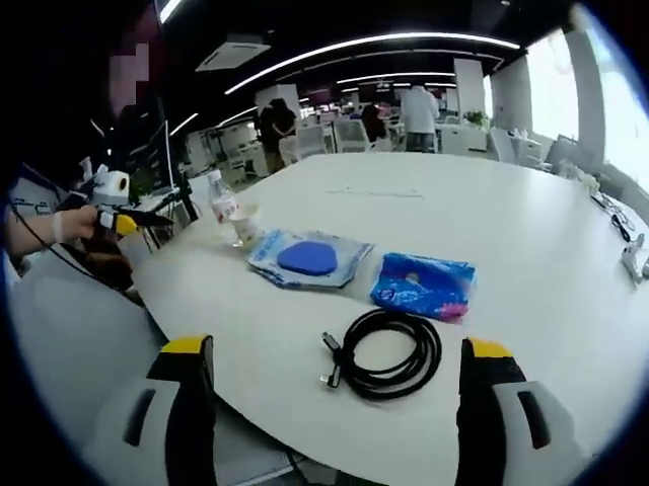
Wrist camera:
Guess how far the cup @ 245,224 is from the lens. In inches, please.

Roughly 15.0 inches

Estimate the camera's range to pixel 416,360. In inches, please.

Roughly 7.2 inches

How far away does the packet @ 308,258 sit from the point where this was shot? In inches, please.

Roughly 13.8 inches

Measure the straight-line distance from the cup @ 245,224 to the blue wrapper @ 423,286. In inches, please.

Roughly 12.6 inches

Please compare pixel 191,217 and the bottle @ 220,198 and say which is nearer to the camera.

The bottle @ 220,198

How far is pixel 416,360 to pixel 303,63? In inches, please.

Roughly 224.5 inches

